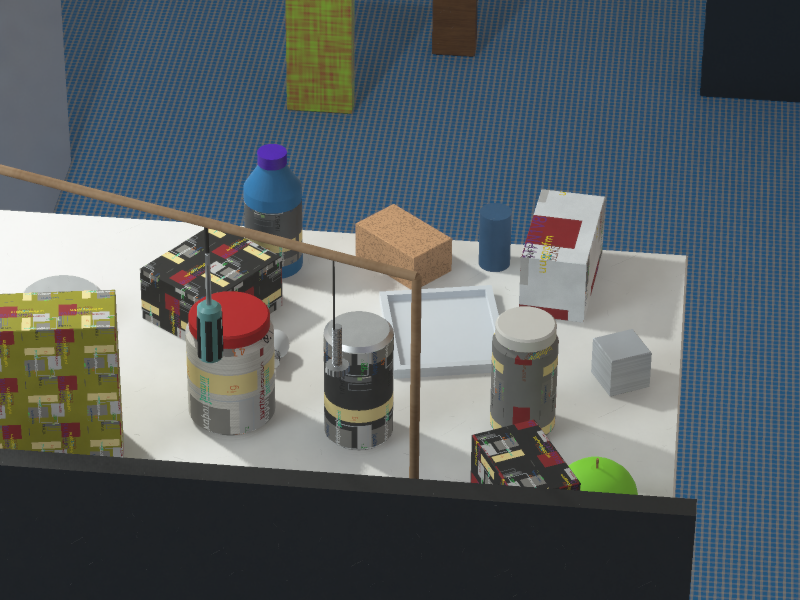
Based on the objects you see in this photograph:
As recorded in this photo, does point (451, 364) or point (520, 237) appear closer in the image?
point (451, 364)

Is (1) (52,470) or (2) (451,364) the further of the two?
(2) (451,364)

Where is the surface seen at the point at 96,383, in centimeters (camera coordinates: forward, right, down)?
(286.4, -28.1, 7.7)

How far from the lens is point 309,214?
459.8 centimetres

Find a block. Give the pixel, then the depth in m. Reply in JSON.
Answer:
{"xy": [621, 362], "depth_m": 3.006}

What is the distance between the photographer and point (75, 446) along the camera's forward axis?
2.904 meters

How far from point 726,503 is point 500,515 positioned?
178.4 cm

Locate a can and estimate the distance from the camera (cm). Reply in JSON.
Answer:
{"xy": [364, 386], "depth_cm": 290.6}

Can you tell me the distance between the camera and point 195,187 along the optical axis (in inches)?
183.28

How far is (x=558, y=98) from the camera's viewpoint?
4.871m

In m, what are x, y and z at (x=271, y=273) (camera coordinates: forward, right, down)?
(3.108, -0.129, -0.027)

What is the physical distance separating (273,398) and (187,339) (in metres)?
0.109

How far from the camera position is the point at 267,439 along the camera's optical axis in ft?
9.735

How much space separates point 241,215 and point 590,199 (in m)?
1.478

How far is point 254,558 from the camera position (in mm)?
2356

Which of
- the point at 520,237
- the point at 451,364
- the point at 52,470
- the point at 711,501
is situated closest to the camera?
the point at 52,470

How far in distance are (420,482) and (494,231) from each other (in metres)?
0.882

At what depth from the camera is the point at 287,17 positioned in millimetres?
4735

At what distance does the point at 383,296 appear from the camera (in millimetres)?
3143
